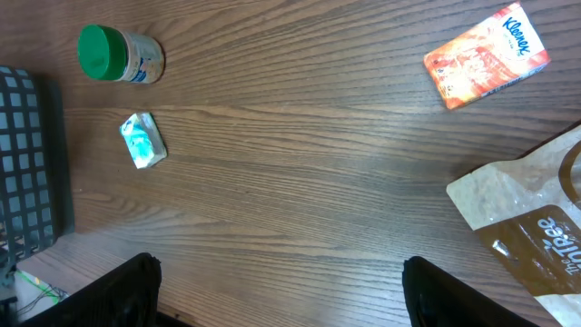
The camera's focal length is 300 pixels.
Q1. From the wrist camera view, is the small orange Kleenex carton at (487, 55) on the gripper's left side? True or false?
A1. false

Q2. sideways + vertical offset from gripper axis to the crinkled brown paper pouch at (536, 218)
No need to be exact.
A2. right by 19 centimeters and down by 6 centimeters

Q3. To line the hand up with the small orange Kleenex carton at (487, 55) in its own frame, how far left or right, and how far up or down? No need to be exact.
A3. right by 16 centimeters and up by 5 centimeters

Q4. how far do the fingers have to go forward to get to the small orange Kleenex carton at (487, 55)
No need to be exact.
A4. 18 centimeters

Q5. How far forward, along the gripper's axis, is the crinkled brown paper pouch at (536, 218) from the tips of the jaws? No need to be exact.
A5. 11 centimeters

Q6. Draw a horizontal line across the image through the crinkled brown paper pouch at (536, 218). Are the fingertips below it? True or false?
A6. true

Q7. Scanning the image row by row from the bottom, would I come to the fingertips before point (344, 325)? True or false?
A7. false

